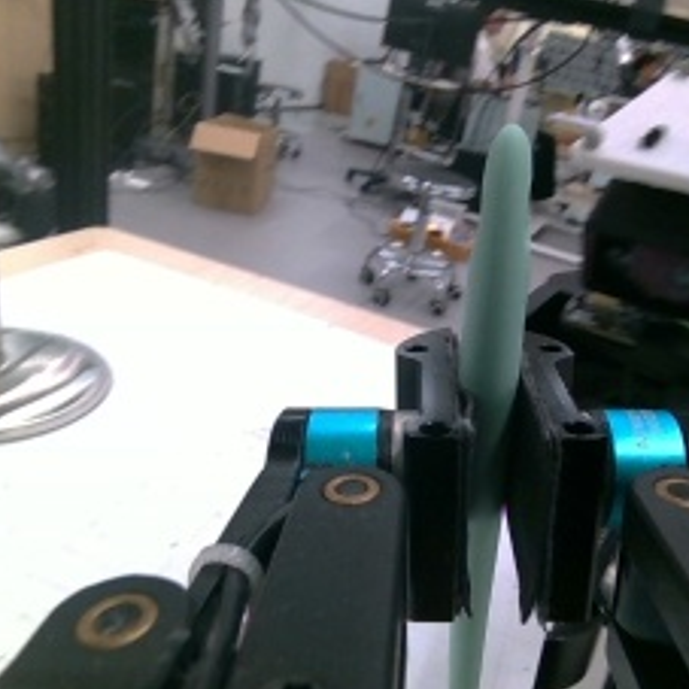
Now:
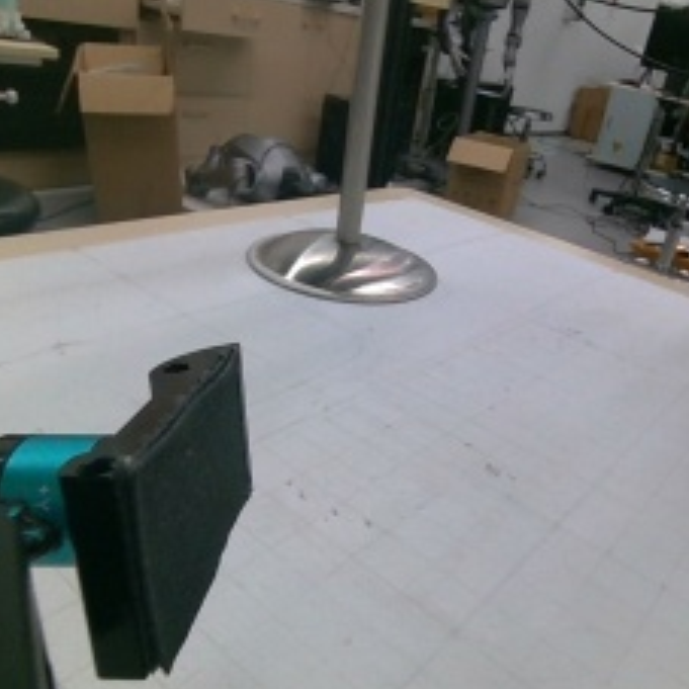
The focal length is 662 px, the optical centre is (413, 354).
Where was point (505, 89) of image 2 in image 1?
[249, 66]
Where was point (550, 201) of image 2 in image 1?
[307, 184]
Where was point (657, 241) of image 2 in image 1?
[411, 221]
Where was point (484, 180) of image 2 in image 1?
[232, 168]
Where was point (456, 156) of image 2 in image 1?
[199, 143]
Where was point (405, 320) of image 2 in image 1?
[59, 457]
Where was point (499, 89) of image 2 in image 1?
[243, 65]
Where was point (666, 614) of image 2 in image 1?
out of view
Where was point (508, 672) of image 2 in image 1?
out of view
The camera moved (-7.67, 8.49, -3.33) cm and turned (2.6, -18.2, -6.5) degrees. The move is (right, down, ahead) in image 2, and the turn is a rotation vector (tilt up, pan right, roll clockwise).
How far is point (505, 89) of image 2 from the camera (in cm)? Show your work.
Same point in image 1: (249, 66)
Lens distortion: small
Corrected for the turn = (249, 66) rotated by (-2.6, 18.2, 6.5) degrees = (494, 102)
Shift in y = 102 - 89 = 13 px
Pixels from centre = 102 - 354 = -252 px
Depth = (focal length × move down - pixels from centre × move ahead) / shift = (662 × 8.49 - (-252) × (-3.33)) / 13 = (5620.38 - 839.16) / 13 = 4781.22 / 13 = 367.8 cm
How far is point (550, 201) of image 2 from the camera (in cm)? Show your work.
Same point in image 1: (307, 184)
Lens distortion: small
Corrected for the turn = (307, 184) rotated by (-2.6, 18.2, 6.5) degrees = (537, 216)
Shift in y = 216 - 201 = 15 px
Pixels from centre = 216 - 354 = -138 px
Depth = (focal length × move down - pixels from centre × move ahead) / shift = (662 × 8.49 - (-138) × (-3.33)) / 15 = (5620.38 - 459.54) / 15 = 5160.84 / 15 = 344.1 cm
